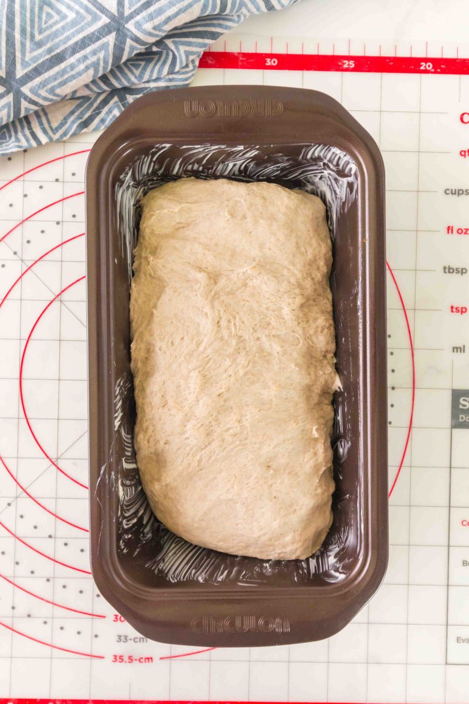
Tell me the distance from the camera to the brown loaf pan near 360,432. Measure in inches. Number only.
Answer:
16.8
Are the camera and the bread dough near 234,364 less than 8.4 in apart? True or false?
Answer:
False.
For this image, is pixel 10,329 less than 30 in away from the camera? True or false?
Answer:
True.
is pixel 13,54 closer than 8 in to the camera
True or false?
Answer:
False.
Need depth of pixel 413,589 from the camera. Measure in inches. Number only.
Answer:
20.1
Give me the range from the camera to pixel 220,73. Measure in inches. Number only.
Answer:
19.8
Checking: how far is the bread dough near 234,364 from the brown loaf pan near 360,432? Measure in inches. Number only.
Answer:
3.2
